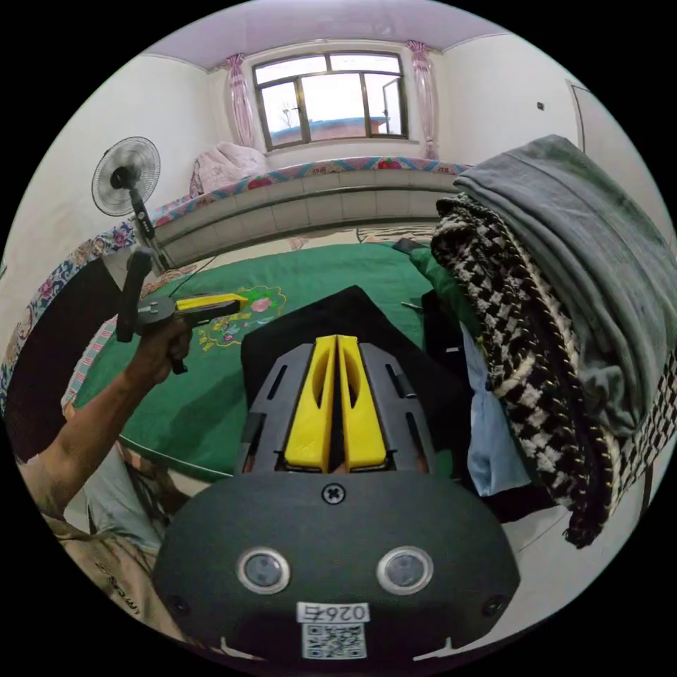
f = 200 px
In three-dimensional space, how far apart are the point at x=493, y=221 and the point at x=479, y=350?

17.5 cm

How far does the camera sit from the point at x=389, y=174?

102.5 cm

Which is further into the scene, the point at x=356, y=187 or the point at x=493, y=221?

the point at x=356, y=187

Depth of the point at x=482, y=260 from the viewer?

19.9 cm

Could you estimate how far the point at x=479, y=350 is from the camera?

23.9 cm

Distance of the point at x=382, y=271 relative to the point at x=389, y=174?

100.3 cm

